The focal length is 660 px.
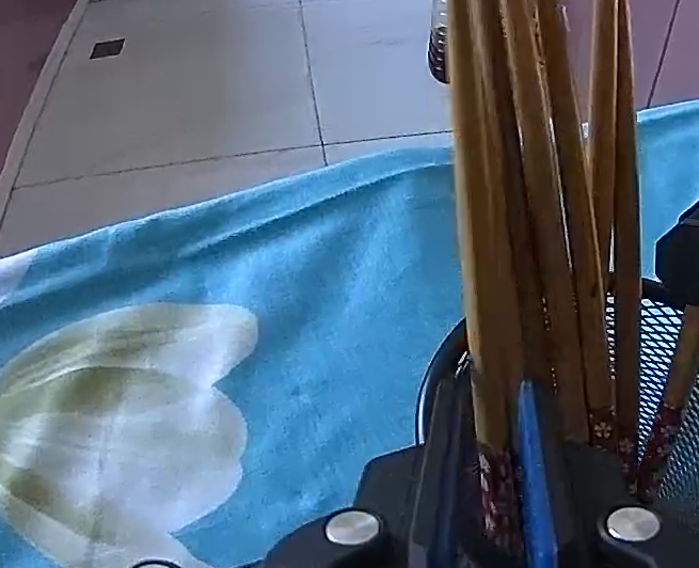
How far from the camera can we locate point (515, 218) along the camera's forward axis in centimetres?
13.9

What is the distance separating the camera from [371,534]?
8.0cm

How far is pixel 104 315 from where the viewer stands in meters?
0.273

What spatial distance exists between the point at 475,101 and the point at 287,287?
0.164 metres

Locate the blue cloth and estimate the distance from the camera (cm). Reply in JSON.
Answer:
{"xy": [1, 397], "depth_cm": 24.7}

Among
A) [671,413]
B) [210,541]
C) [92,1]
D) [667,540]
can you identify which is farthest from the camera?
[92,1]

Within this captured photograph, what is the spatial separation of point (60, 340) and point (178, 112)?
1466 millimetres

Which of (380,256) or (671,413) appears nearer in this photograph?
(671,413)

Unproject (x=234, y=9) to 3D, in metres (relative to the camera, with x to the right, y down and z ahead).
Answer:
(-0.404, -0.873, 1.991)

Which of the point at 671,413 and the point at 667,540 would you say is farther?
the point at 671,413

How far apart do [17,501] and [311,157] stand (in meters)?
1.324

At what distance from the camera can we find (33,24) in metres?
1.574

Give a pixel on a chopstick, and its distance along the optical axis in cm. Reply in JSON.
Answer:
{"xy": [471, 141], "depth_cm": 13.2}

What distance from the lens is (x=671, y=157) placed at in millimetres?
333

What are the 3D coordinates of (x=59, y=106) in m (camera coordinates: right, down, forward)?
(-0.832, -0.467, 1.668)

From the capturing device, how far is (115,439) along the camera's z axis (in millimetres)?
238

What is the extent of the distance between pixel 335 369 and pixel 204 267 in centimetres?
8.0

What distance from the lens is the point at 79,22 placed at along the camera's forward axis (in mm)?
1988

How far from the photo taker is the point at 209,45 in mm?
1844
